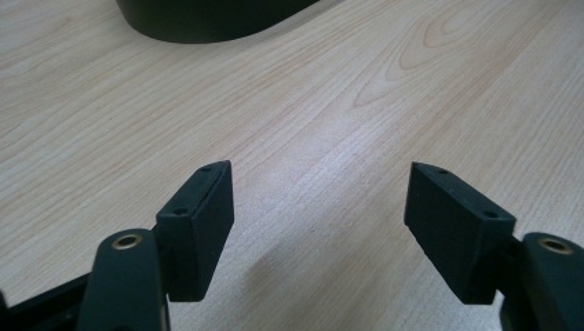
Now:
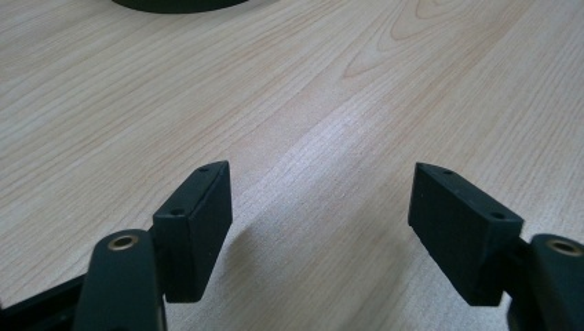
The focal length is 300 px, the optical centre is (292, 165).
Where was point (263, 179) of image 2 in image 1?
[277, 207]
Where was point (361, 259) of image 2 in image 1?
[368, 286]
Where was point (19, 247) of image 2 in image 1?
[57, 267]
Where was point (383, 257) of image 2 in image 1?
[389, 284]
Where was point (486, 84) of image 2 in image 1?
[492, 114]
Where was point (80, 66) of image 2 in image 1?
[109, 95]
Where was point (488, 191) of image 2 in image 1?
hidden
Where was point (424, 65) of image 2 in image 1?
[432, 94]
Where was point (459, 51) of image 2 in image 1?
[465, 80]
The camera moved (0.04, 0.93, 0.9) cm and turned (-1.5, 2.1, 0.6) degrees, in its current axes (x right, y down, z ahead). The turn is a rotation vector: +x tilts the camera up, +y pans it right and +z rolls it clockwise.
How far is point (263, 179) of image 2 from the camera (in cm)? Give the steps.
Match in image 1: (277, 207)
Lens distortion: small
With the camera's turn undone = (277, 207) rotated by (1.5, -2.1, -0.6) degrees = (266, 199)
Shift in y = 199 - 179 = 20 px
Pixels from centre = 199 - 165 = 34 px
Depth = (focal length × move down - pixels from centre × move ahead) / shift = (300 × 0.93 - 34 × 0.9) / 20 = (279 - 30.6) / 20 = 248.4 / 20 = 12.4 cm
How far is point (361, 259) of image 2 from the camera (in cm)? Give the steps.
Match in image 1: (368, 286)
Lens distortion: small
With the camera's turn undone = (368, 286) rotated by (1.5, -2.1, -0.6) degrees = (357, 275)
Shift in y = 275 - 259 = 16 px
Pixels from centre = 275 - 165 = 110 px
Depth = (focal length × move down - pixels from centre × move ahead) / shift = (300 × 0.93 - 110 × 0.9) / 16 = (279 - 99) / 16 = 180 / 16 = 11.2 cm
